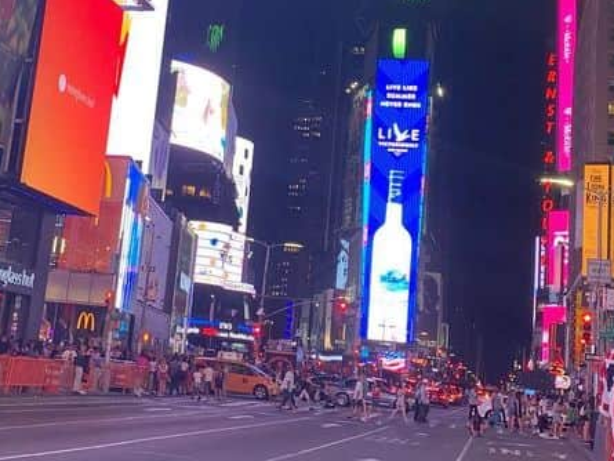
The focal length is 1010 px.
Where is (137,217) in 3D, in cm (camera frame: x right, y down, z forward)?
(-1090, -84, 6449)

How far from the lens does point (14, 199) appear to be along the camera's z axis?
154 ft

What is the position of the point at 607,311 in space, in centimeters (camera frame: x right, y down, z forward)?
(1491, 388, 5343)

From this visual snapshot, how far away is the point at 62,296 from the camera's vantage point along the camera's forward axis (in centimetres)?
5753

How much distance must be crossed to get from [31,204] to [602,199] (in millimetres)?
30745

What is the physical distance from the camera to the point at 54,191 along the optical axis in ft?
149

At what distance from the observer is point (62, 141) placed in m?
45.3

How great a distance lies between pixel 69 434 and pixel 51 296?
3804cm

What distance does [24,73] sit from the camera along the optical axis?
137ft

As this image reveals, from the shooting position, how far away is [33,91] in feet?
137

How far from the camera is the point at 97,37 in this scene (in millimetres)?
47992

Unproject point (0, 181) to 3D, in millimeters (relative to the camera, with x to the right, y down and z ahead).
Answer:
(-12822, -2013, 41454)

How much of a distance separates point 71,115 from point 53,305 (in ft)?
54.1

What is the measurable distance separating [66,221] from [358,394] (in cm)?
1962

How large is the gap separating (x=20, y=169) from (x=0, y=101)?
320 centimetres

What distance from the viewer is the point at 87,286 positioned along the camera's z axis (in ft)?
189

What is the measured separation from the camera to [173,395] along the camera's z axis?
50.8 m
